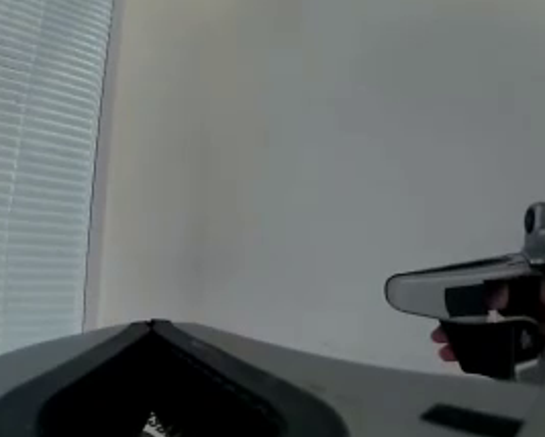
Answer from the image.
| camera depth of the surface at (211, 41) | 75.5 cm |
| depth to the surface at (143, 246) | 59.7 cm |
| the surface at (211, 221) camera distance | 73.1 cm |
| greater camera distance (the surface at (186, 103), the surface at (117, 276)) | the surface at (186, 103) |
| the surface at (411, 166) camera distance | 50.9 cm |
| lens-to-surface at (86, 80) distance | 49.4 cm |
